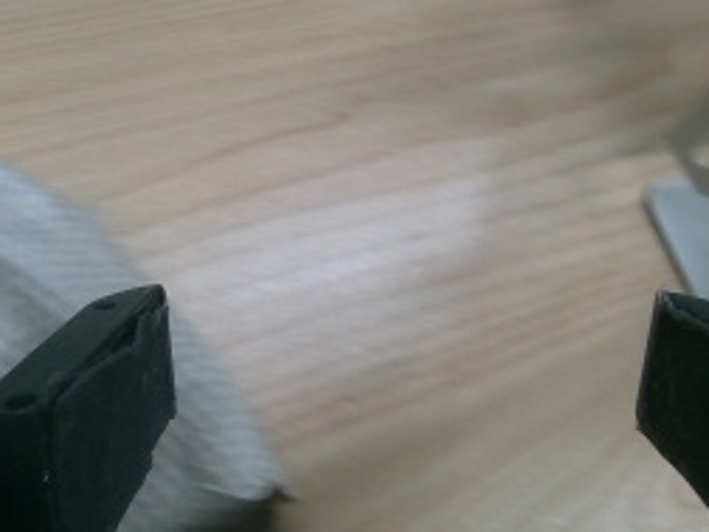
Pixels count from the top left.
### Tell me which of pixel (119, 18) and pixel (443, 434) is more distant from the lens.
pixel (119, 18)

### what depth is pixel (265, 26) at
[centimeters] Number only.
18.8

### Report the point-to-point distance between pixel (144, 195) and pixel (74, 434). [centimeters] Number only.
9.6

### Check: pixel (409, 499) nearer than 18 centimetres to camera?
Yes

### Guess how far pixel (544, 508) is from the lens. [centimeters] Number only.
13.8

### What is the distance between the camera and pixel (74, 434)? [centimeters] Number only.
6.5

